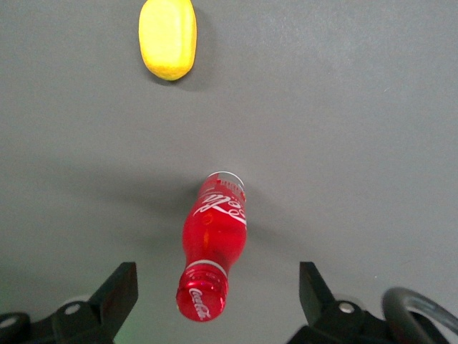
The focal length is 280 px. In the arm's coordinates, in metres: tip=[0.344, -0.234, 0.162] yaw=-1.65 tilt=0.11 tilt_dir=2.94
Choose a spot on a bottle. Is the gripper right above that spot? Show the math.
Bottle: pixel (215, 223)
Spot straight below the gripper: (214, 267)
Offset right in the picture ≈ -0.002 m
Offset up in the picture ≈ 0.011 m
Picture right, in the arm's axes = (cos(yaw), sin(yaw)) = (cos(-1.65), sin(-1.65)) = (-0.079, -0.997)
Picture up, in the arm's axes = (-sin(yaw), cos(yaw)) = (0.997, -0.079)
Move = offset right × picture right + offset up × picture up = -0.002 × (-0.079, -0.997) + 0.011 × (0.997, -0.079) = (0.011, 0.001) m
New position = tip + move = (0.344, -0.234) + (0.011, 0.001) = (0.355, -0.233) m
Distance to move = √(0.011² + 0.001²) = 0.011 m
Lined up (within 0.02 m)? 0.011 < 0.02, so yes
